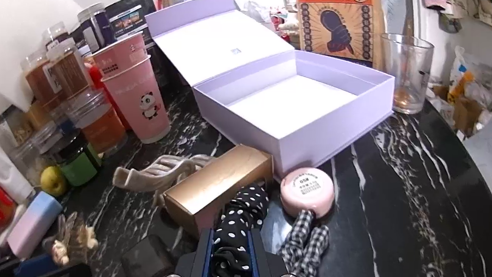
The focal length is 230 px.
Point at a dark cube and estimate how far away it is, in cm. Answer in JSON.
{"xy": [146, 261], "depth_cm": 16.5}
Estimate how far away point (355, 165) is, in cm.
23.2
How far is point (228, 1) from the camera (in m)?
0.462
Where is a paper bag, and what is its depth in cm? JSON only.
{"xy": [339, 13], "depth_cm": 29.6}
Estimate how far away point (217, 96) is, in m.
0.384
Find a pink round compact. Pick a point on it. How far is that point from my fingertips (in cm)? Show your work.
Where the fingertips would meet: at (232, 237), depth ≈ 12.9 cm
Pink round compact: at (309, 193), depth ≈ 19.4 cm
Ahead = object depth - fingertip depth = 19.4 - 12.9 = 6.5 cm
Right of the fingertips ≈ 6.7 cm
Down from the fingertips ≈ -1.9 cm
Distance = √(ahead² + right² + down²) = √(6.5² + 6.7² + (-1.9)²) = 9.5 cm
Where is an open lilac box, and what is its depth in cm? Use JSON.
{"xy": [296, 111], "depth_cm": 33.0}
